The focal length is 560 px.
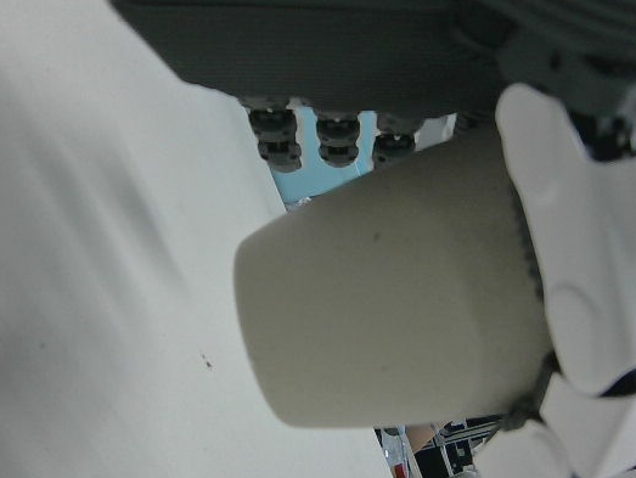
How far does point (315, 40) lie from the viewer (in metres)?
0.085

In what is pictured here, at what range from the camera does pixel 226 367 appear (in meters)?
0.337

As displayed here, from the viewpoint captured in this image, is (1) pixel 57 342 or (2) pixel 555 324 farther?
(1) pixel 57 342

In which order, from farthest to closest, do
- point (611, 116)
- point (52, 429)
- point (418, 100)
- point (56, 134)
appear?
point (56, 134), point (52, 429), point (418, 100), point (611, 116)

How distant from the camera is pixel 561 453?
9.5 centimetres

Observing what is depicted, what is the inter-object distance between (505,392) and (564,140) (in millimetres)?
55

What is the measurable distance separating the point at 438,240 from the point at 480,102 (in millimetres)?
27

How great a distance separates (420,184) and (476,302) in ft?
0.087

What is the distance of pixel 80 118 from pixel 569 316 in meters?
0.246

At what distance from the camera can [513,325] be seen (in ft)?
0.340

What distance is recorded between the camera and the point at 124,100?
1.035 feet

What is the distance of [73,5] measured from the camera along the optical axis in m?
0.292

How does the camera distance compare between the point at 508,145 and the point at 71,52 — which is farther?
the point at 71,52

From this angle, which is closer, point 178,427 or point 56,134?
point 56,134

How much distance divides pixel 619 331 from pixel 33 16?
0.878 feet

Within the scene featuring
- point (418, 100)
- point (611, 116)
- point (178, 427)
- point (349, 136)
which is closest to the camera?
point (611, 116)

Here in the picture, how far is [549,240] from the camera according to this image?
0.269 ft

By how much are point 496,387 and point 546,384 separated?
0.015 m

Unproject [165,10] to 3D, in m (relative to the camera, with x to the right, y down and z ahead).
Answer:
(-0.022, -0.033, 0.082)

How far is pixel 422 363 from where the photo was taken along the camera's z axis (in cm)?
11.2

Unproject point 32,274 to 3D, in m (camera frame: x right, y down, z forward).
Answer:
(-0.101, 0.013, 0.202)

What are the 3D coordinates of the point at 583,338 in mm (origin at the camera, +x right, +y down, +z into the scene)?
(39, 15, 80)

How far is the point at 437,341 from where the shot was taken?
109mm
